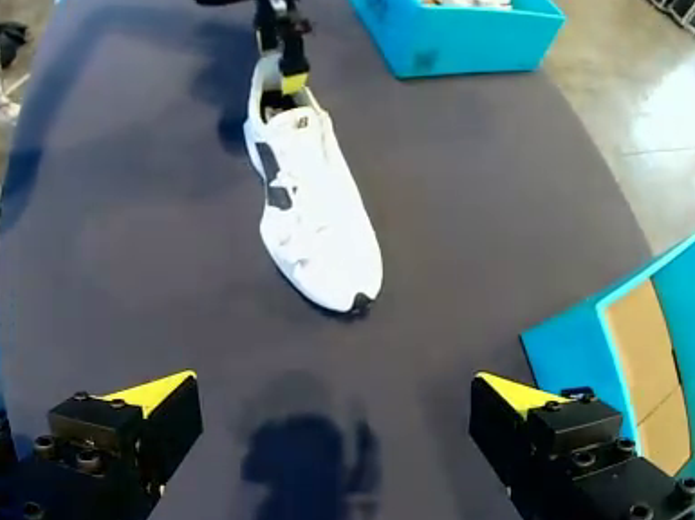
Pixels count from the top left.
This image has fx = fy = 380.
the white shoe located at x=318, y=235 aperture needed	3.6 inches
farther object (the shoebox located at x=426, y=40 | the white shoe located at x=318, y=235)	the shoebox
